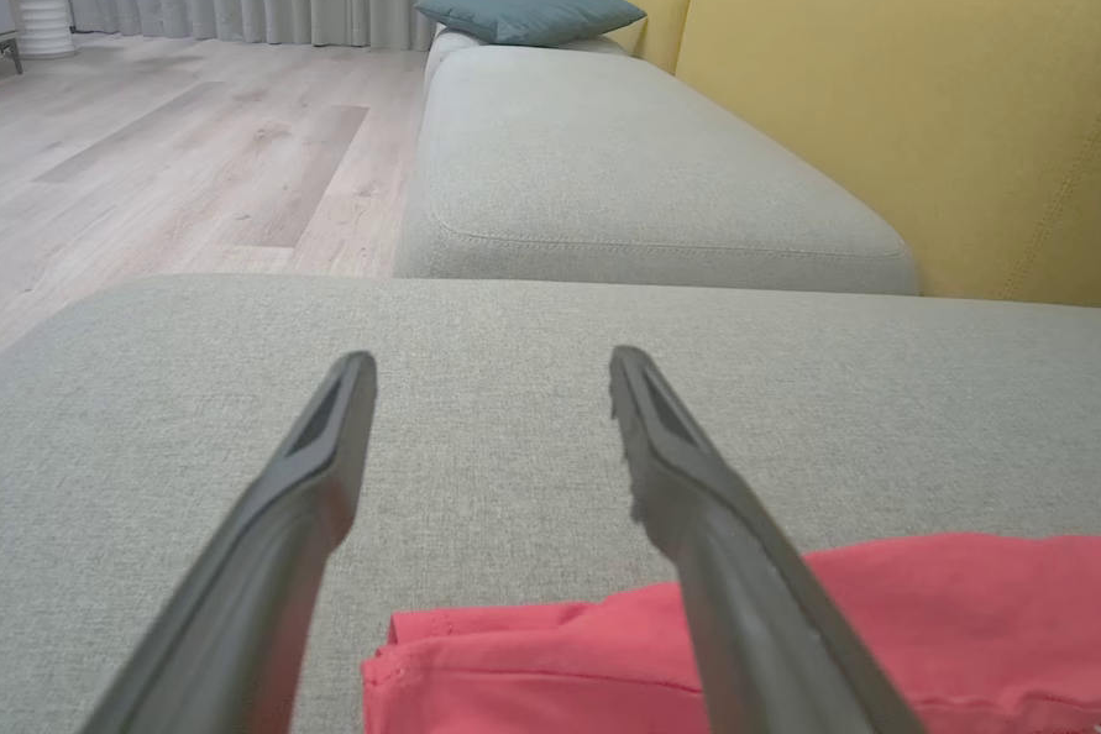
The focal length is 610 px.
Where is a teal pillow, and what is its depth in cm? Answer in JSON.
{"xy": [528, 12], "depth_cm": 154.0}
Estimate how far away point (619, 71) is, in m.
1.293
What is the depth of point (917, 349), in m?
0.379
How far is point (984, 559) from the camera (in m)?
0.209
